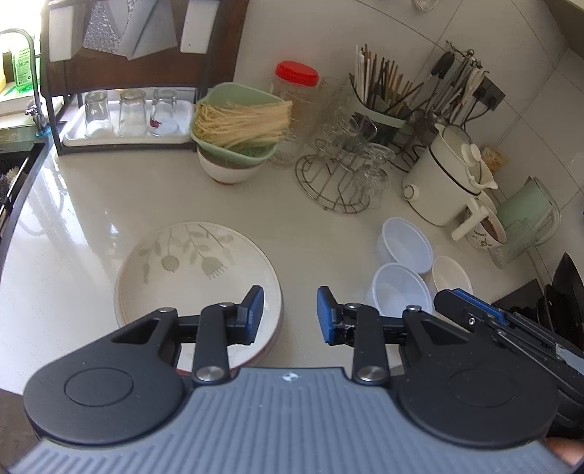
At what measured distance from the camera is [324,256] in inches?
17.15

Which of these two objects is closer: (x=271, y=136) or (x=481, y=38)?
(x=271, y=136)

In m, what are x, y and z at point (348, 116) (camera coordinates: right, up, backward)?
(0.112, 0.223, -0.501)

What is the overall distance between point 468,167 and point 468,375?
55.3 cm

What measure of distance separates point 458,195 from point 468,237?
6.93 inches

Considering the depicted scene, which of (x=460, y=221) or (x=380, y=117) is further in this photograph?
(x=460, y=221)

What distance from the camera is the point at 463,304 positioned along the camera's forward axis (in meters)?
0.160

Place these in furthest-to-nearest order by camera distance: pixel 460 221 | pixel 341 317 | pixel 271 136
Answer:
pixel 460 221 → pixel 271 136 → pixel 341 317

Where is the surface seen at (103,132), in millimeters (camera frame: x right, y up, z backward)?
(-370, 190, -417)

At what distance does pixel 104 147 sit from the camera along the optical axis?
40.2 centimetres

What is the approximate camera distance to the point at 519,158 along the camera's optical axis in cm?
81.7

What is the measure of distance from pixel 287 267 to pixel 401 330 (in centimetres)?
31.2

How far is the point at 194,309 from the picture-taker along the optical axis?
0.309m

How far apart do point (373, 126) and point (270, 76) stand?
0.821 ft

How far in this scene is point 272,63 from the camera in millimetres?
514

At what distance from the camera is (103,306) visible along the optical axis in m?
0.268

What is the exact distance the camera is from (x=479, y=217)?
509mm

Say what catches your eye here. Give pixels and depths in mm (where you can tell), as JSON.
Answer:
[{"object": "dark dish rack", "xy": [120, 73], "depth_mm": 365}, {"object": "wire glass stand", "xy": [339, 179]}, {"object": "pale stone countertop", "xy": [91, 204], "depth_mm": 339}, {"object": "leaf-patterned plate", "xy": [197, 270], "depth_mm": 325}]
